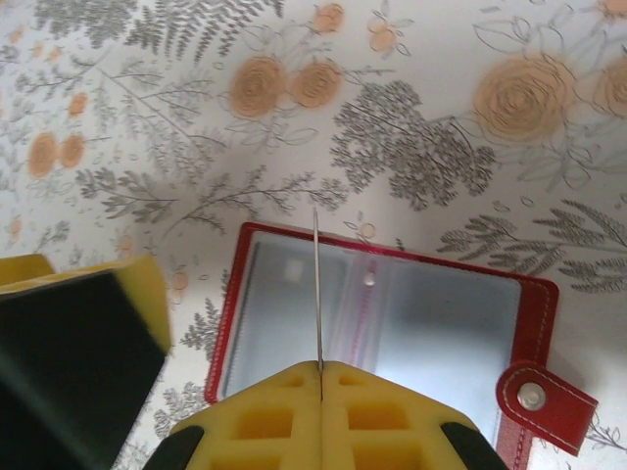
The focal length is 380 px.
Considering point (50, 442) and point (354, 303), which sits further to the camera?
point (354, 303)

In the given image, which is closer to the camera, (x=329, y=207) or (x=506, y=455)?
(x=506, y=455)

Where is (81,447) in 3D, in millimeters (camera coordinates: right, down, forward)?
(-62, 56, 100)

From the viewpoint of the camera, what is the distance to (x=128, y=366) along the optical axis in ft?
0.372

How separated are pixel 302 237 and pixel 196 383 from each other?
0.357ft

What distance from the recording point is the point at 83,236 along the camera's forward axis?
0.286m

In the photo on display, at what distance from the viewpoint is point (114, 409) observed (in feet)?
0.354

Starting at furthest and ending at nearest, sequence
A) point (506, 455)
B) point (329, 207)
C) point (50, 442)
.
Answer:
point (329, 207) > point (506, 455) > point (50, 442)

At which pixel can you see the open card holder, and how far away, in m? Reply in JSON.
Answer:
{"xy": [411, 333], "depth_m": 0.177}

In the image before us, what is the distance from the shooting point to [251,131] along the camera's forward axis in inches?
9.09

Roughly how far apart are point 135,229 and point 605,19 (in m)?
0.281

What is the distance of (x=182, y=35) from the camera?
26.7 centimetres

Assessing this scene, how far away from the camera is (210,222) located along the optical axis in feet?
0.773

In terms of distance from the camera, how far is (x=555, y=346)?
0.502ft

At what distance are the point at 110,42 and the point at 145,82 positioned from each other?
63 millimetres

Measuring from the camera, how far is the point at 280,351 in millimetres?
205

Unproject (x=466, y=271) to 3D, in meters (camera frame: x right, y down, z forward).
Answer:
(0.067, 0.017, 0.170)
